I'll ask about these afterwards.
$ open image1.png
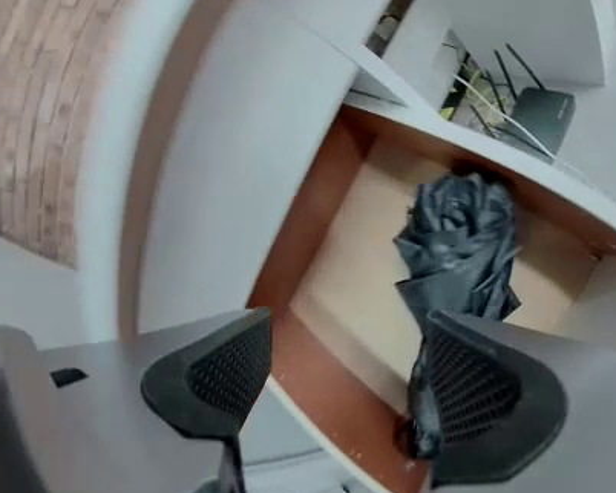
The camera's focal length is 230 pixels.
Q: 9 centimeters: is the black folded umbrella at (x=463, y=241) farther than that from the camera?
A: yes
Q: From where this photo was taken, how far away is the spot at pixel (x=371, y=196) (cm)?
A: 27.1 centimeters
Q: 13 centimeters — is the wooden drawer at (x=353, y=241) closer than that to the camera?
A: no
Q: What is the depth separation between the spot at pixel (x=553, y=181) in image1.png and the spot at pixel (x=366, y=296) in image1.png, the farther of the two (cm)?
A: 18.7 centimeters
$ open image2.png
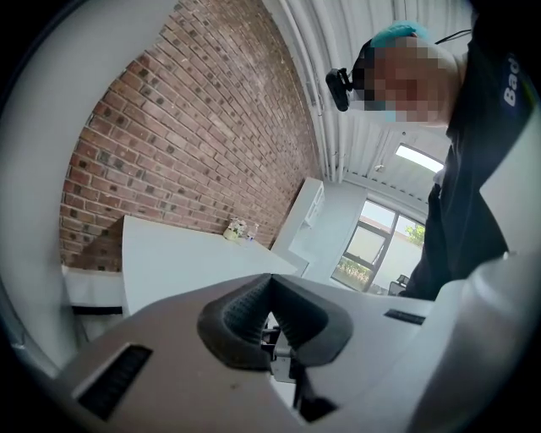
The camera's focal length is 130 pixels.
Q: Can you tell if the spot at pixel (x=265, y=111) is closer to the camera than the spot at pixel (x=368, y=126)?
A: yes
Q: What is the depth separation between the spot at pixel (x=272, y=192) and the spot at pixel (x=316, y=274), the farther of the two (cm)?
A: 113.2 centimeters
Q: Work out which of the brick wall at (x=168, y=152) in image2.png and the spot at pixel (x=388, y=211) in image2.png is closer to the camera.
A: the brick wall at (x=168, y=152) in image2.png
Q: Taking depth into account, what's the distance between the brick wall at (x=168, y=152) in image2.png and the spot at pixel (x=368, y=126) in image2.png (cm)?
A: 247.0 centimeters
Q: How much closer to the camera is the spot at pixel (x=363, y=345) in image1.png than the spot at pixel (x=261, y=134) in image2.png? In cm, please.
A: 66.6 centimeters
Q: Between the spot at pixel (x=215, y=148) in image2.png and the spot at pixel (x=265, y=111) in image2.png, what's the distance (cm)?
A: 54.3 centimeters
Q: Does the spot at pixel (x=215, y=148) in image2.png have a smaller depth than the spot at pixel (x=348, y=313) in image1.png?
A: no
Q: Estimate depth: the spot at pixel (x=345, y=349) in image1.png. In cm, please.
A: 31.2 centimeters
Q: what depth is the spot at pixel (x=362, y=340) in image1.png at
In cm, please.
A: 29.3 centimeters
